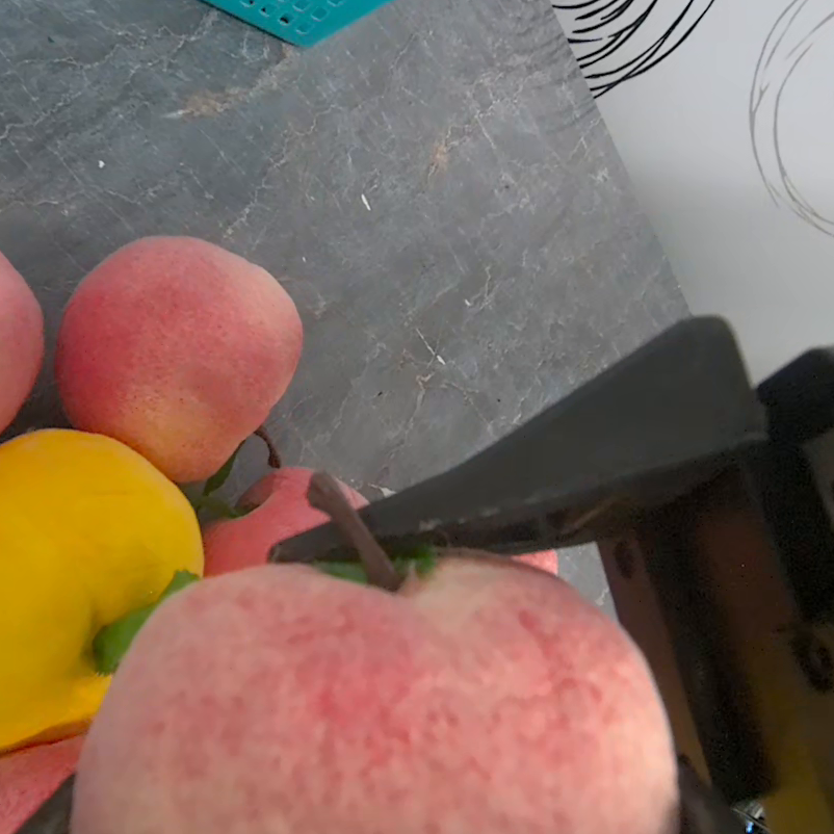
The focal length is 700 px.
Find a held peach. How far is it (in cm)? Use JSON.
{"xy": [374, 790], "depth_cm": 6.8}
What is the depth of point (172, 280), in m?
0.208
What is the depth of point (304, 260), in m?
0.340
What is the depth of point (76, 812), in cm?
7.5
